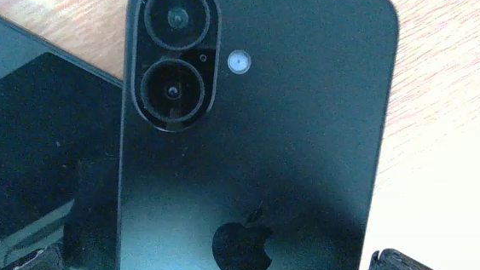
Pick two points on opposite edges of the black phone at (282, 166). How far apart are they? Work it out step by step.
True span ≈ 7.0 cm
Endpoints: (121, 159), (375, 171)
Span in the image = √((375 − 121)² + (171 − 159)²) = 254 px
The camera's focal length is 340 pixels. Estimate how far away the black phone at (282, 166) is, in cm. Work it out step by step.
Distance = focal length × true span / span in the image = 340 × 7.0 / 254 = 9.4 cm
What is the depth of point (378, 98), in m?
0.090
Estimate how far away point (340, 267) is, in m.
0.097
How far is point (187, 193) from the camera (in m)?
0.092
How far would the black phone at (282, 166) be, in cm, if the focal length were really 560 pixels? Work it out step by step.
Distance = focal length × true span / span in the image = 560 × 7.0 / 254 = 15.4 cm
